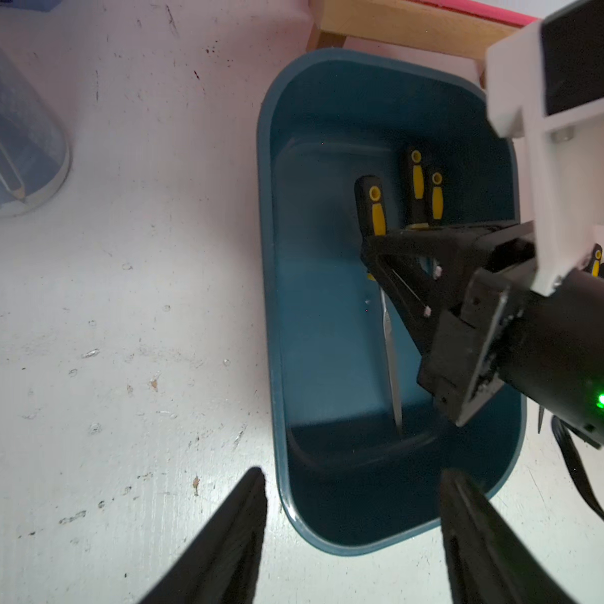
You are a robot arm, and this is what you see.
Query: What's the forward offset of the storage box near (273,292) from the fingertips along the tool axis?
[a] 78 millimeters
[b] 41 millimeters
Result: [a] 78 millimeters
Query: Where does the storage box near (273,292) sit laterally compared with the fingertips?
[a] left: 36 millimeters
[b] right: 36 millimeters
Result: [a] left: 36 millimeters
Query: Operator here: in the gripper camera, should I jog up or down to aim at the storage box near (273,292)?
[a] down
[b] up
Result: [b] up
